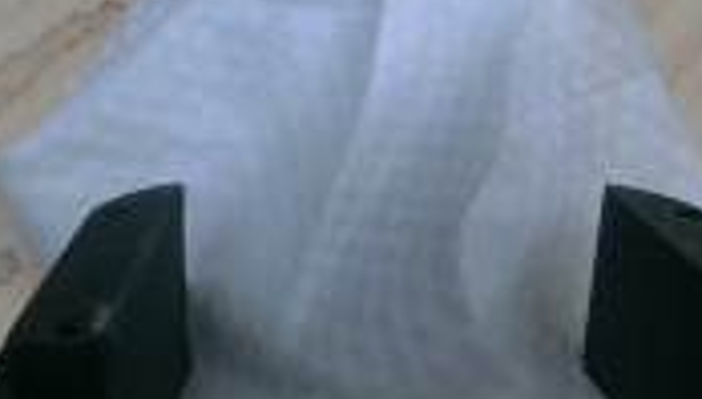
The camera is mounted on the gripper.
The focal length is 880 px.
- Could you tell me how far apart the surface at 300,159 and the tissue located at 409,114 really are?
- My estimate is 0.5 in.
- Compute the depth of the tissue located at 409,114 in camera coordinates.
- Approximately 3.6 in.
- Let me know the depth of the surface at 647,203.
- The surface at 647,203 sits about 3.4 in away.
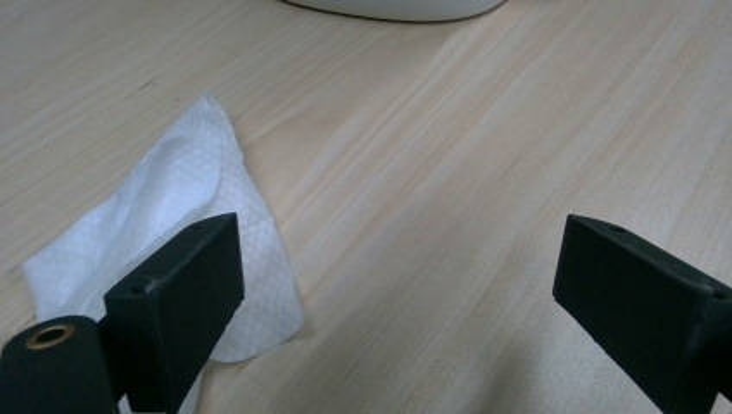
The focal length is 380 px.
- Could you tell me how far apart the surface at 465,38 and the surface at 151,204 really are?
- My estimate is 6.6 in.
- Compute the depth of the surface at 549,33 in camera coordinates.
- Approximately 7.6 in.
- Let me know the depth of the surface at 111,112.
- The surface at 111,112 sits about 7.6 in away.
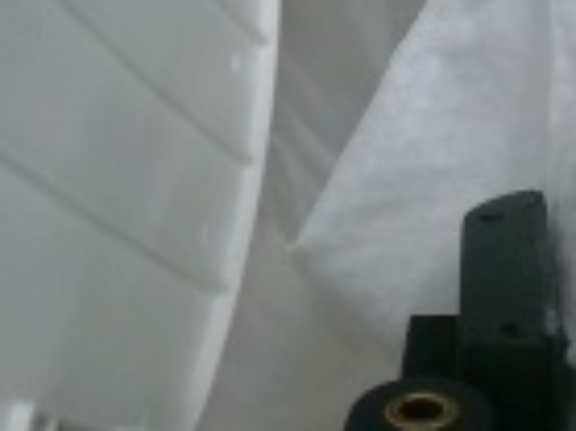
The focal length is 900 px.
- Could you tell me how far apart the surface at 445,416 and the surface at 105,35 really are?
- My estimate is 5.0 in.
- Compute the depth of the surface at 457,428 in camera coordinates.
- Approximately 2.7 in.
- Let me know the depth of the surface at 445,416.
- The surface at 445,416 sits about 2.8 in away.
